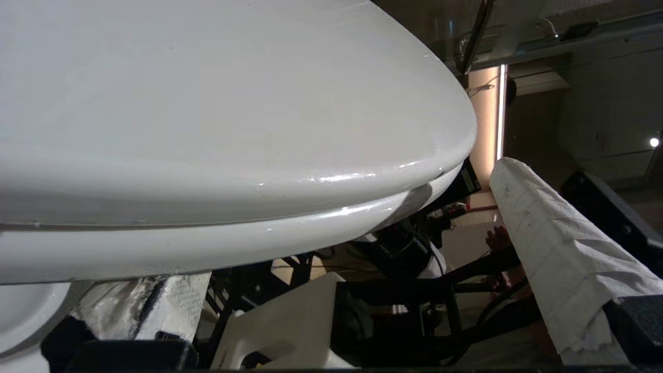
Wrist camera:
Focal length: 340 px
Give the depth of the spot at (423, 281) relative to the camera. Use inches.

approx. 15.9 inches

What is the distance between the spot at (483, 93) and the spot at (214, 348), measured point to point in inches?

approx. 62.1 inches

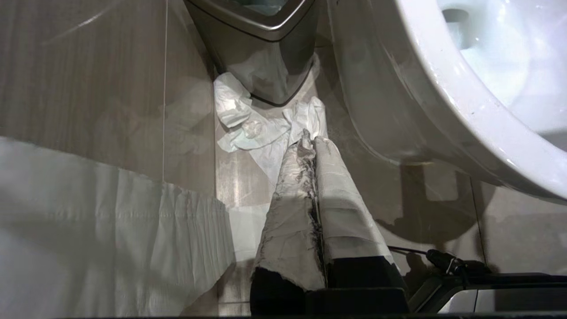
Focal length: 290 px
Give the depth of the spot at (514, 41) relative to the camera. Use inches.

approx. 19.3 inches

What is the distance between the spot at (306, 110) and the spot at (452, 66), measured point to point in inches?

approx. 15.8 inches

